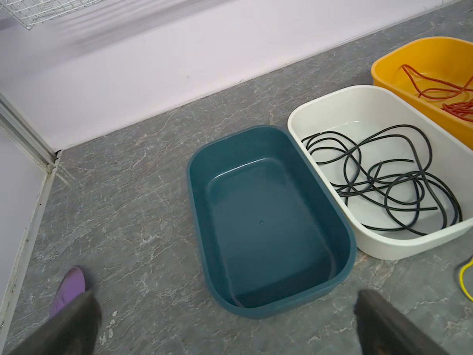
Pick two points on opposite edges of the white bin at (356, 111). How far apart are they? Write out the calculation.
Physical span ≈ 24.9 cm
Edge pixels: (354, 86), (447, 241)
Span in the image = √((447 - 354)² + (241 - 86)²) = 181 px
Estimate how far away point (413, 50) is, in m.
0.47
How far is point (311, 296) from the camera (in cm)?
24.9
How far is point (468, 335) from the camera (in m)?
0.25
